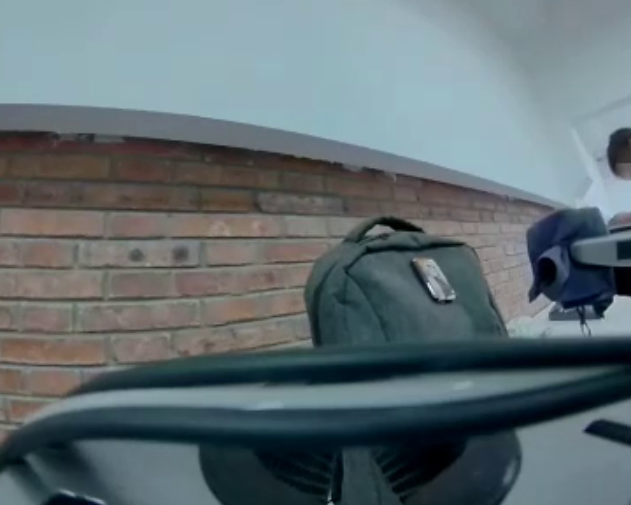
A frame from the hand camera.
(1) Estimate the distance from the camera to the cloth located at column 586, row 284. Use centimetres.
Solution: approx. 20.6 centimeters
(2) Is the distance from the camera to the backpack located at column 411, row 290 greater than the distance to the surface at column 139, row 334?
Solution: nope
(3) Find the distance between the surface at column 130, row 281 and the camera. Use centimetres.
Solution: approx. 44.5 centimeters
